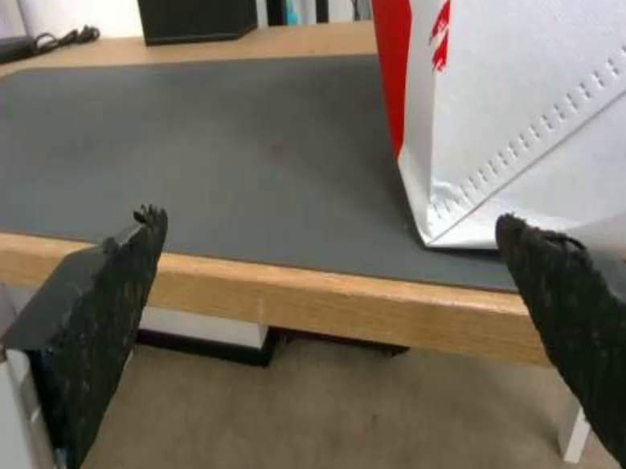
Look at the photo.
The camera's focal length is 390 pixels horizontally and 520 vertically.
The range from the camera to the bag at pixel (545, 87) is 18.4 cm.
From the lens, the black box at pixel (196, 2) is about 71.5 cm away.
A straight line from the black box at pixel (196, 2) to the bag at pixel (545, 87) would be 68.1 cm long.
The surface at (484, 180) has a depth from the camera of 20.5 cm.
Relative to the surface at (167, 19), the surface at (292, 391) is further back by 39.5 cm.
In camera coordinates, the surface at (515, 349) has a depth of 21.0 cm.
The distance from the camera to the surface at (358, 448) is 100.1 cm.
From the look of it, the surface at (513, 250) is 11.6 cm from the camera.
